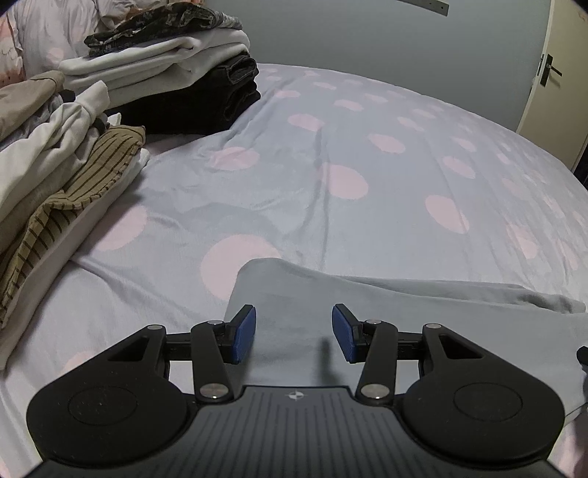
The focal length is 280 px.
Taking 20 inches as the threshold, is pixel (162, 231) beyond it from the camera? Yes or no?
no
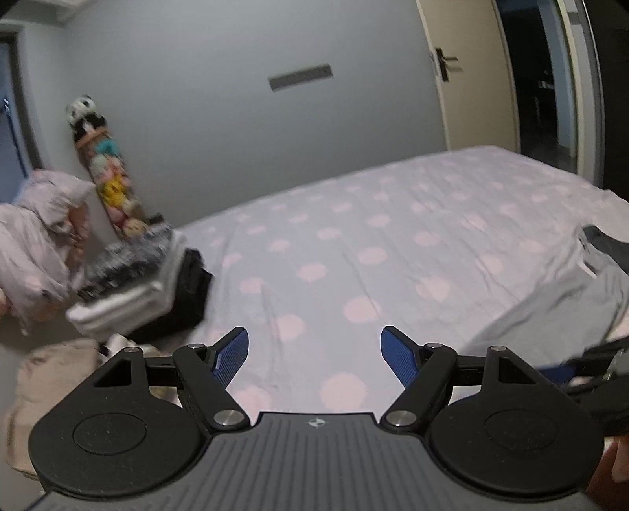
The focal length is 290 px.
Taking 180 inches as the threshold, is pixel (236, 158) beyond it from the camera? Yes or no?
no
